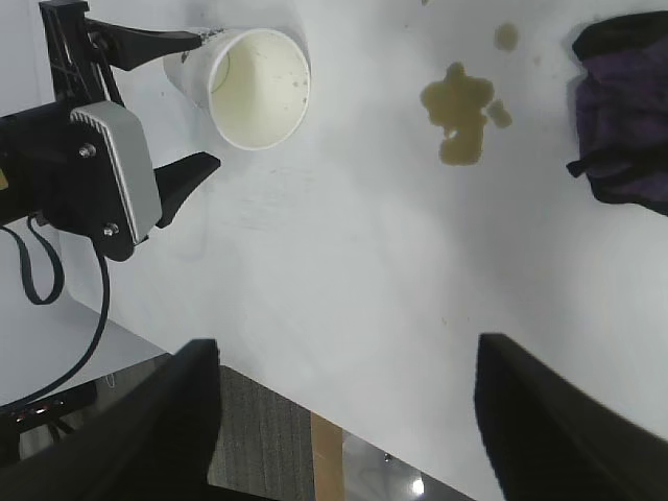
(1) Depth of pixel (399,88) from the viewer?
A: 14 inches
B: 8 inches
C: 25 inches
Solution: A
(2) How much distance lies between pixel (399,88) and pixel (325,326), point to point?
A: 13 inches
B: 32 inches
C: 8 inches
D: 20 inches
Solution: C
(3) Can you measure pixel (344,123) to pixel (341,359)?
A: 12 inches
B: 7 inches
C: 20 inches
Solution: B
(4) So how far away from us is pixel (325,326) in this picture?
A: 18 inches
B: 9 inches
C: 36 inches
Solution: A
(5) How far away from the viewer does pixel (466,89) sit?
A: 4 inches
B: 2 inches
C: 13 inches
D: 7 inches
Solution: C
